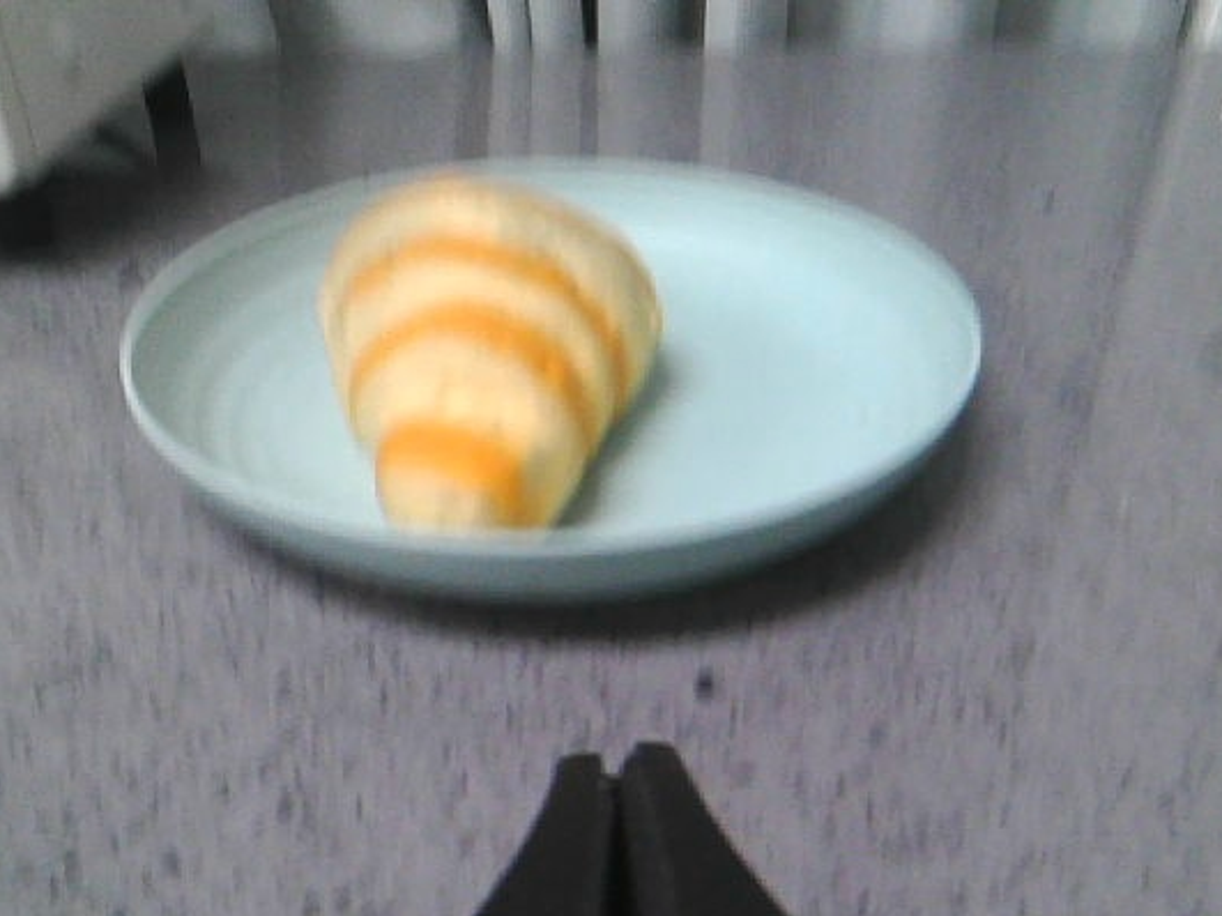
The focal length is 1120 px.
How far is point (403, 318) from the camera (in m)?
0.24
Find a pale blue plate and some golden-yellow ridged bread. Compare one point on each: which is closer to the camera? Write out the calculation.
Pale blue plate: pixel (820, 346), depth ≈ 30.9 cm
Golden-yellow ridged bread: pixel (489, 316), depth ≈ 23.6 cm
Compare the depths: 23.6 < 30.9
Answer: golden-yellow ridged bread
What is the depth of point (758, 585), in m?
0.23
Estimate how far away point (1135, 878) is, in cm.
17.2
